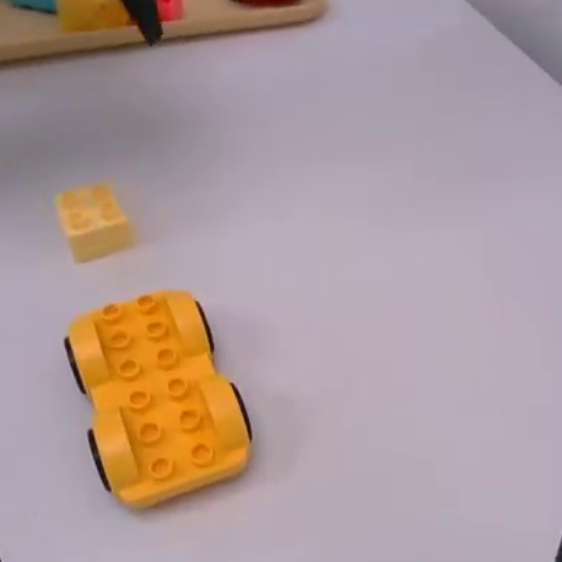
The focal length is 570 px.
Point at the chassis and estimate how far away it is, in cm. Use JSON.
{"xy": [160, 399], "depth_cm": 23.3}
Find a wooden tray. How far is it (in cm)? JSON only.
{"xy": [209, 29], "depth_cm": 43.4}
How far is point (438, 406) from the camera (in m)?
0.260
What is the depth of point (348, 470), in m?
0.240
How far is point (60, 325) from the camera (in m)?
0.278
